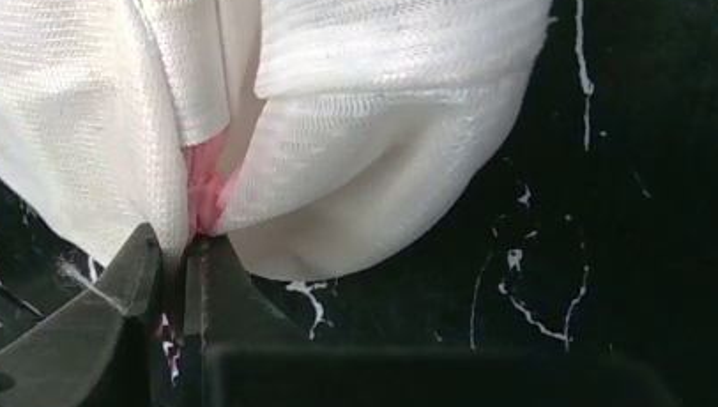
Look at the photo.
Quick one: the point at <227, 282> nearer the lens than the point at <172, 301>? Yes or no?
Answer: yes
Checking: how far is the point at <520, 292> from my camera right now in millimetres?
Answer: 161 millimeters
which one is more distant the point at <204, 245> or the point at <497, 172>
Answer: the point at <497, 172>
